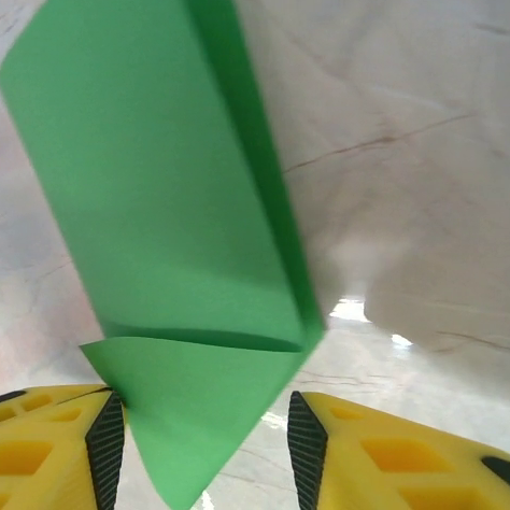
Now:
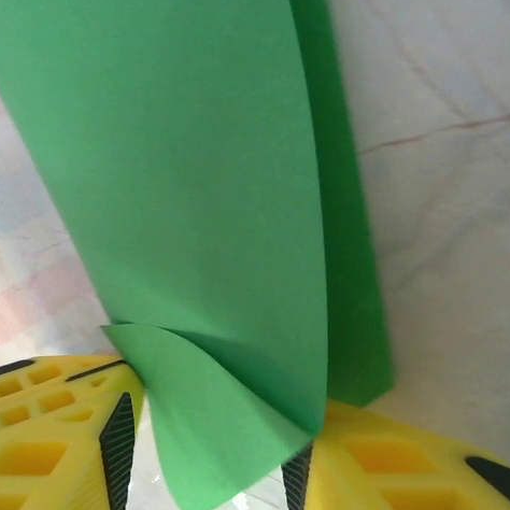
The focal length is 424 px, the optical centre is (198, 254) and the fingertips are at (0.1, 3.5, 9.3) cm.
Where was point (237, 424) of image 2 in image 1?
[222, 384]
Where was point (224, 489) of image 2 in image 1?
[217, 452]
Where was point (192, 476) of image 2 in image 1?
[178, 461]
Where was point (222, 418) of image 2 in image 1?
[203, 392]
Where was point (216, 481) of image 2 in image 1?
[208, 449]
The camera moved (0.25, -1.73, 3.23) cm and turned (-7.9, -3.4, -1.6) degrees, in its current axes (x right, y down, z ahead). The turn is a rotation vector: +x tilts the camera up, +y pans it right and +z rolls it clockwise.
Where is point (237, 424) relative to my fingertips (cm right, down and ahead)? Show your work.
In image 1: (222, 384)
Lens distortion: small
Without the rotation = (222, 384) rotated by (7.9, 3.4, 1.6) degrees = (243, 324)
Parallax in y = 324 - 424 = -100 px
Pixels from centre = 324 - 254 = 70 px
Depth = (focal length * move down - pixels from centre * move ahead) / parallax = (424 * (-1.73) - 70 * 3.23) / (-100) = (-733.52 - 226.1) / (-100) = -959.62 / (-100) = 9.6 cm
Right of the camera = (x - centre x) * depth / focal length = (237 - 198) * 9.6 / 424 = 0.9 cm
Down from the camera = (y - centre y) * depth / focal length = (424 - 254) * 9.6 / 424 = 3.8 cm
Offset = (right, down, depth) - fingertips = (0.9, 3.8, 9.6) - (0.1, 3.5, 9.3) = (0.8, 0.3, 0.3) cm
Between the fingers? yes
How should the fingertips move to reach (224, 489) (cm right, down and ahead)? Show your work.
In image 1: (217, 452)
Lens distortion: small
Without the rotation = (217, 452) rotated by (7.9, 3.4, 1.6) degrees = (236, 386)
Parallax in y = 386 - 489 = -103 px
Pixels from centre = 386 - 254 = 132 px
Depth = (focal length * move down - pixels from centre * move ahead) / parallax = (424 * (-1.73) - 132 * 3.23) / (-103) = (-733.52 - 426.36) / (-103) = -1159.88 / (-103) = 11.3 cm
Right of the camera = (x - centre x) * depth / focal length = (224 - 198) * 11.3 / 424 = 0.7 cm
Down from the camera = (y - centre y) * depth / focal length = (489 - 254) * 11.3 / 424 = 6.3 cm
Offset = (right, down, depth) - fingertips = (0.7, 6.3, 11.3) - (0.1, 3.5, 9.3) = (0.6, 2.8, 2.0) cm
Between the fingers? no
